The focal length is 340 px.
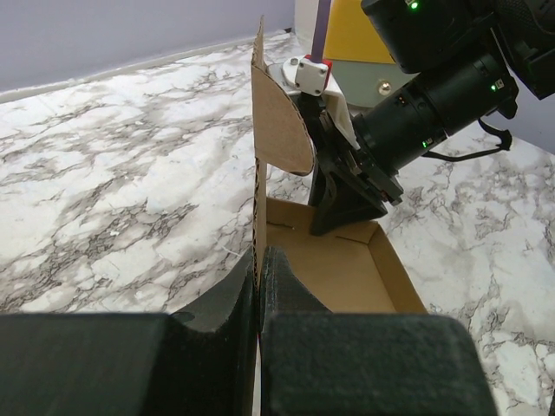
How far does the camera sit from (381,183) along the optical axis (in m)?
0.288

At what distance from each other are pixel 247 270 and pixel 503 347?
323 mm

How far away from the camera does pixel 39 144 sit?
1.381 feet

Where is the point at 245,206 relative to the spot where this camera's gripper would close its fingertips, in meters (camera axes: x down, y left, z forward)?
(-0.025, 0.033, 0.248)

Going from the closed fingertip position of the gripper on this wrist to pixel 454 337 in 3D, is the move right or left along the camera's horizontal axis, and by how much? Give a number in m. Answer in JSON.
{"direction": "right", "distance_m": 0.024}

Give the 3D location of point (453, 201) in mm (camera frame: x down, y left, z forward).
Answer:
(-15, -237, 464)

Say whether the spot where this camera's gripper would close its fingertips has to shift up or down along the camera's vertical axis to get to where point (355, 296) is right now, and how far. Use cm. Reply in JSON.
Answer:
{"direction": "down", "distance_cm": 5.9}

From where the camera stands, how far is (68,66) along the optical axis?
0.544 m

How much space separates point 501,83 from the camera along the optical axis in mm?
237

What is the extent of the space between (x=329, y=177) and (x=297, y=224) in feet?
0.258

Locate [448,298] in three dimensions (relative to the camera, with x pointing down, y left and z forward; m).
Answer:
(0.089, -0.174, 0.350)

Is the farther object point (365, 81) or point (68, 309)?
point (365, 81)

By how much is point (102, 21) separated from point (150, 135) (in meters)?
0.247

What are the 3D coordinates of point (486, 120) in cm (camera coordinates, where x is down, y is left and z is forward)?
(-18.1, -40.2, 66.0)

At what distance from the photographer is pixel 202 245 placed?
1.149ft

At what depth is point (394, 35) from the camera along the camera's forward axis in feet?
0.742

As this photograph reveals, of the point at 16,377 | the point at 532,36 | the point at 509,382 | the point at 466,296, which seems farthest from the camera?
the point at 466,296

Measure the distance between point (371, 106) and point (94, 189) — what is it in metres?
0.440

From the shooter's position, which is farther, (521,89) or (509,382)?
(521,89)

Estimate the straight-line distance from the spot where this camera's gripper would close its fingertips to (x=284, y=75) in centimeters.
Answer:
13.8

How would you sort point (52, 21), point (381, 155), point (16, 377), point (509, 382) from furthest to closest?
point (52, 21) → point (509, 382) → point (381, 155) → point (16, 377)

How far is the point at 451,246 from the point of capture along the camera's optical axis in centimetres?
40.3

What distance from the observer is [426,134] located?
26.4 cm

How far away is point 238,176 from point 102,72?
0.343 meters

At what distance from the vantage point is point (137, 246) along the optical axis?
0.338 m

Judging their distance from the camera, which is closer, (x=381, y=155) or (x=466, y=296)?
(x=381, y=155)

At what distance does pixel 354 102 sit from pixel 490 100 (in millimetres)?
338
